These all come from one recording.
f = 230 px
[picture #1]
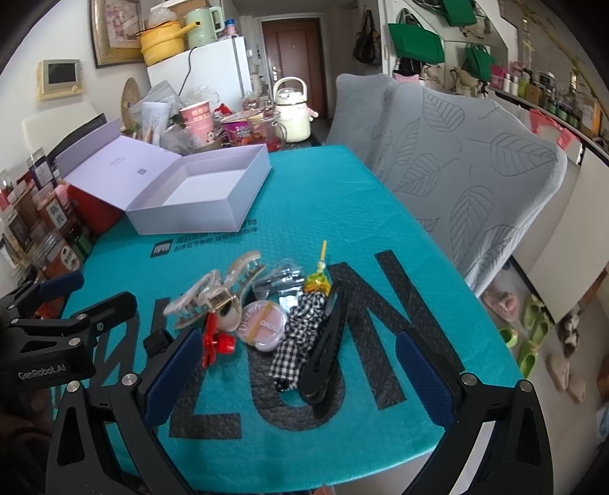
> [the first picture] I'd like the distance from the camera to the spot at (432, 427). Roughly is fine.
13 cm
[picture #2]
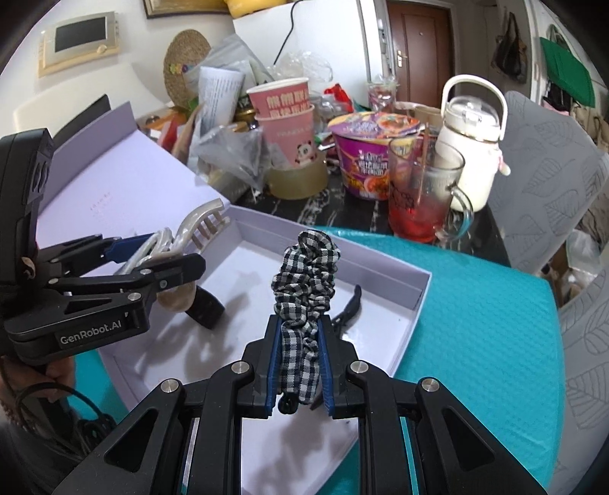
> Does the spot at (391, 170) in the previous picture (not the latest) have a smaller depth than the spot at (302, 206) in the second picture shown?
No
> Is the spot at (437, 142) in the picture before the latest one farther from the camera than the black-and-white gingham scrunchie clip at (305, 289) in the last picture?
Yes
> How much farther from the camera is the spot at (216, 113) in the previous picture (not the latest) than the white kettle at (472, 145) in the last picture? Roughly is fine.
56 cm
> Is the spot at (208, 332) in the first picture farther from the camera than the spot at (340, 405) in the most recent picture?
Yes
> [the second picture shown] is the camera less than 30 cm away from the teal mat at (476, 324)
Yes
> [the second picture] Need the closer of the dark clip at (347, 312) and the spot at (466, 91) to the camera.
The dark clip at (347, 312)
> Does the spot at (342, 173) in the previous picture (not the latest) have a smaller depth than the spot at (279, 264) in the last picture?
No
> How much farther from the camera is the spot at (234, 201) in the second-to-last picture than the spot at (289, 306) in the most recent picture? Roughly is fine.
21 cm
